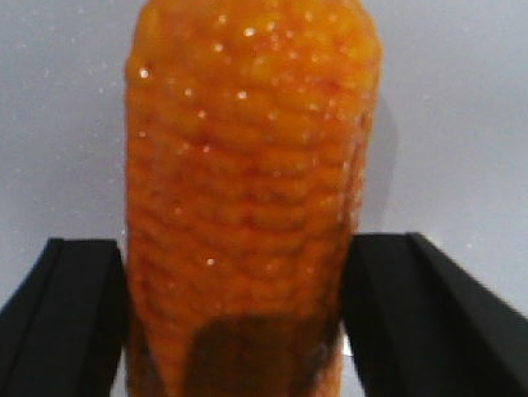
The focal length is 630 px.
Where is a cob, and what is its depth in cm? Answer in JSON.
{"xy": [253, 65], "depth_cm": 9.1}
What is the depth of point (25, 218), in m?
0.150
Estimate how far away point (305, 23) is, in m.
0.093
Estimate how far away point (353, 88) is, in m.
0.097
